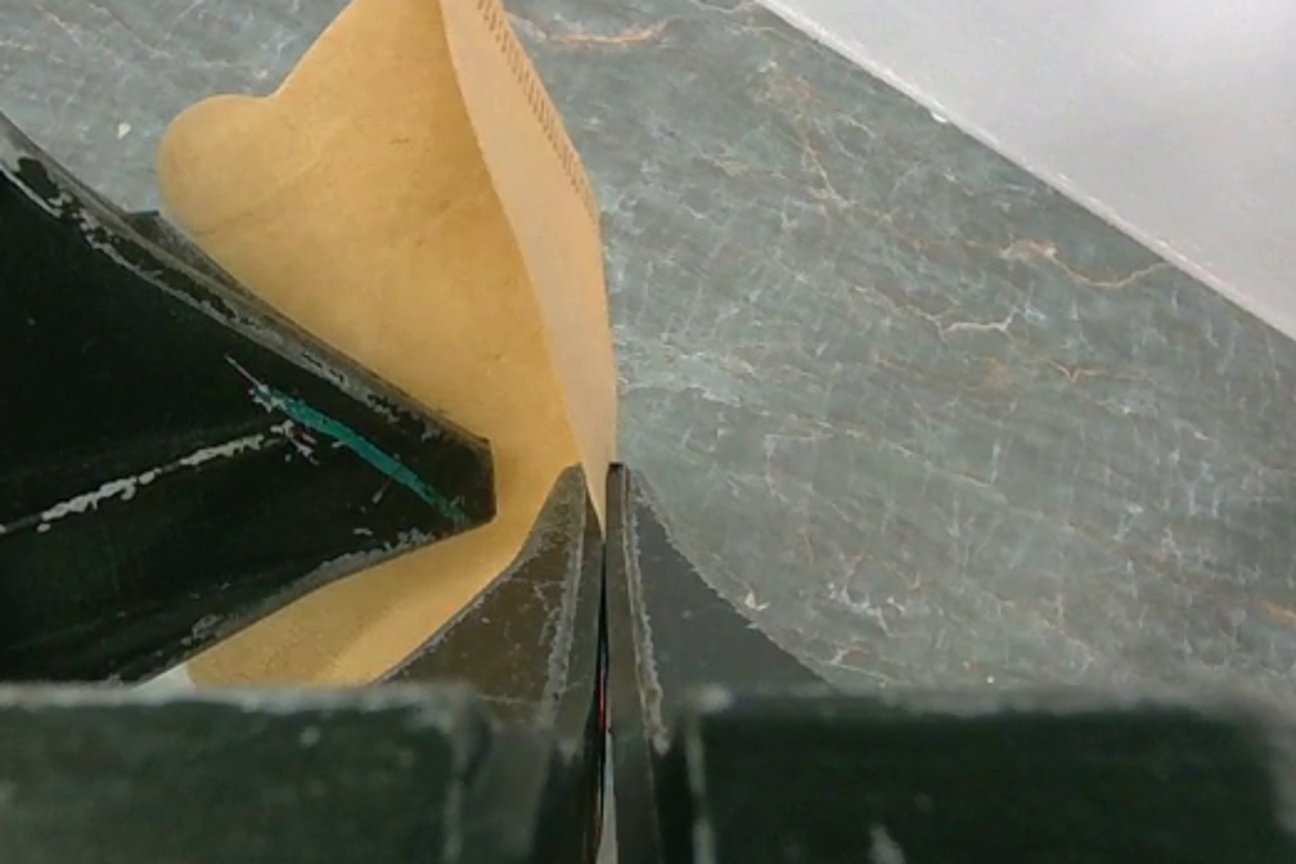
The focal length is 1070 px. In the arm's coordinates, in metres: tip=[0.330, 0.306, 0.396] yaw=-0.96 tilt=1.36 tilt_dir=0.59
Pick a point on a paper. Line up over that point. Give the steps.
Paper: pixel (378, 189)
Going straight down, the gripper lands at: (525, 785)
Error right in the image ≈ -0.031 m
Error up in the image ≈ 0.032 m
Image right, in the arm's axes = (cos(yaw), sin(yaw)) = (cos(-0.96), sin(-0.96)) = (0.574, -0.819)
Image up, in the arm's axes = (-sin(yaw), cos(yaw)) = (0.819, 0.574)
Move = error right * image right + error up * image up = -0.031 * (0.574, -0.819) + 0.032 * (0.819, 0.574) = (0.008, 0.044) m
Goal = tip + move = (0.330, 0.306) + (0.008, 0.044) = (0.338, 0.350) m
Distance to move = sqrt(0.008^2 + 0.044^2) = 0.045 m
Lined up already (within 0.02 m)? 0.045 >= 0.02, so no
